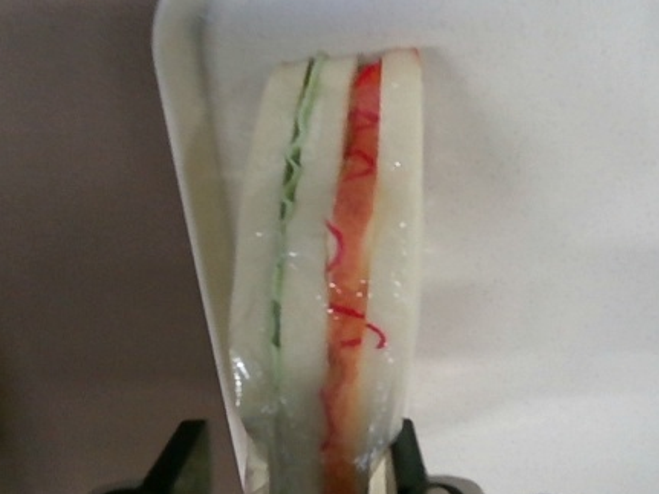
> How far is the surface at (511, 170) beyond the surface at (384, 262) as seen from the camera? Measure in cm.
5.2 centimeters
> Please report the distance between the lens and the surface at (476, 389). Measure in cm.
23.5 centimeters
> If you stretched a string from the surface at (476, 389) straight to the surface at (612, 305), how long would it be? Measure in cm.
6.3 centimeters
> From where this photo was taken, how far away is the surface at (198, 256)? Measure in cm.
21.7 centimeters
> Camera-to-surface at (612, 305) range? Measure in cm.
21.0 centimeters
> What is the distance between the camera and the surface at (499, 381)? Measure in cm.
23.2 centimeters
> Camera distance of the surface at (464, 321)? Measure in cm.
22.2 centimeters
